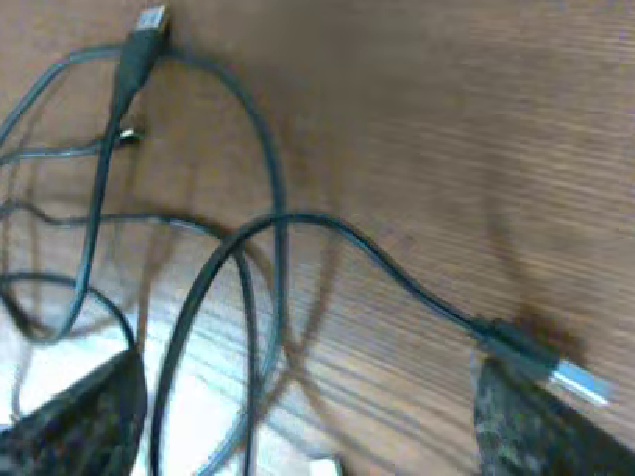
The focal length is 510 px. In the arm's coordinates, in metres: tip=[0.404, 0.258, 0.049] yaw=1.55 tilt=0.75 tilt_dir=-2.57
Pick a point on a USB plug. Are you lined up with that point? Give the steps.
USB plug: at (147, 22)
Spot straight below the gripper: (407, 345)
Gap right in the image ≈ -0.106 m
Gap up in the image ≈ 0.122 m
Image right, in the arm's axes = (cos(yaw), sin(yaw)) = (cos(1.55), sin(1.55)) = (0.021, 1.000)
Image up, in the arm's axes = (-sin(yaw), cos(yaw)) = (-1.000, 0.021)
Move = gap right × image right + gap up × image up = -0.106 × (0.021, 1.000) + 0.122 × (-1.000, 0.021) = (-0.124, -0.103) m
New position = tip + move = (0.404, 0.258) + (-0.124, -0.103) = (0.280, 0.155) m
Length of the move = √((-0.124)² + (-0.103)²) = 0.161 m
Lined up (within 0.02 m)? 0.161 ≥ 0.02, so no
